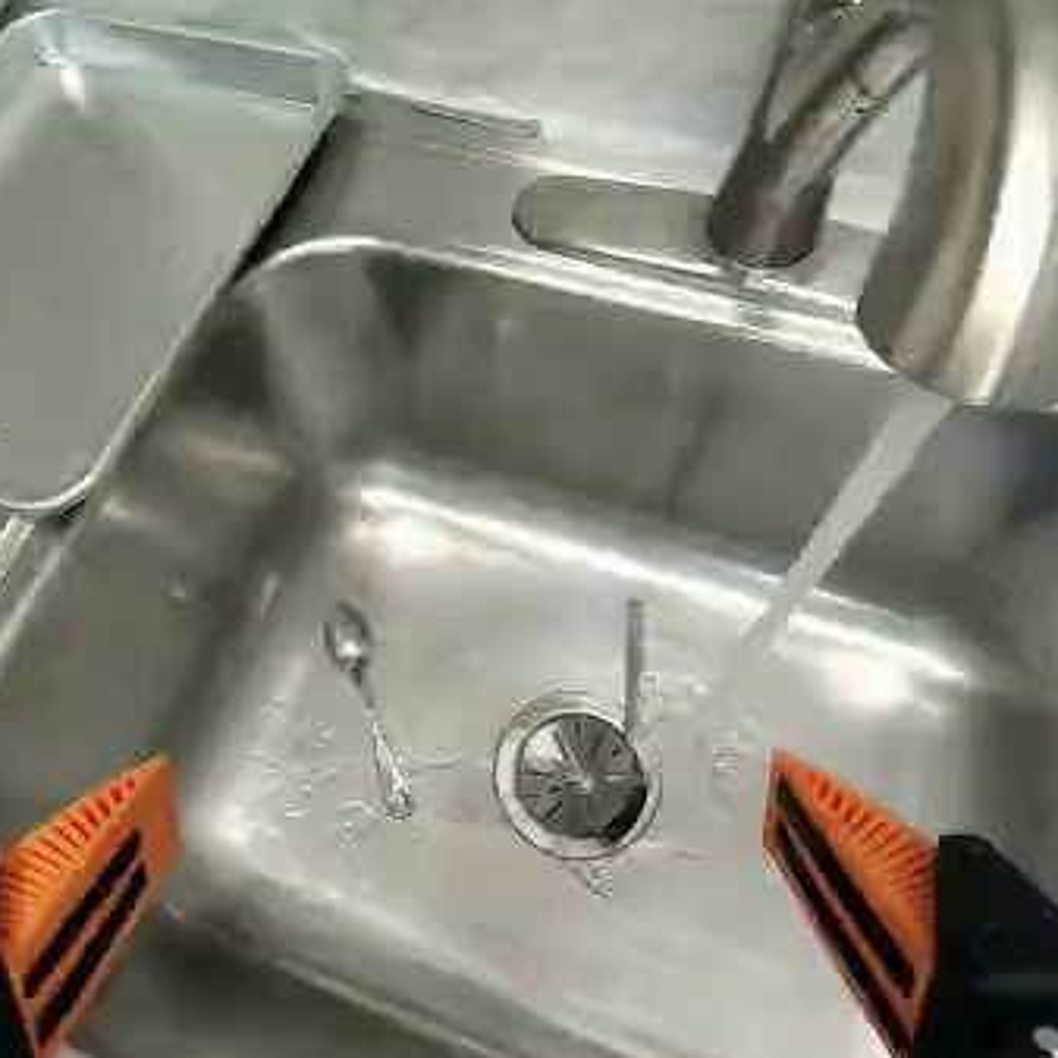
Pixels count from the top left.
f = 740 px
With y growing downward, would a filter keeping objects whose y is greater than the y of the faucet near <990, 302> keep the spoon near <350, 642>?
yes

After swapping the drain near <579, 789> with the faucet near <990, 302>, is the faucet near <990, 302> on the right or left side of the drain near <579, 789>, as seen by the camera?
left

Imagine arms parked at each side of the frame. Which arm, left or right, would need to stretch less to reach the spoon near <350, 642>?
left

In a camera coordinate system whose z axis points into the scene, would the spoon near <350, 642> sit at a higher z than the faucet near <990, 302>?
yes

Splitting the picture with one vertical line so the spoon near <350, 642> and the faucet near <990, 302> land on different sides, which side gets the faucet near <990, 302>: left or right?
right

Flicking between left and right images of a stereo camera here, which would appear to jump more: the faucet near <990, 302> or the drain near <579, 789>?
the faucet

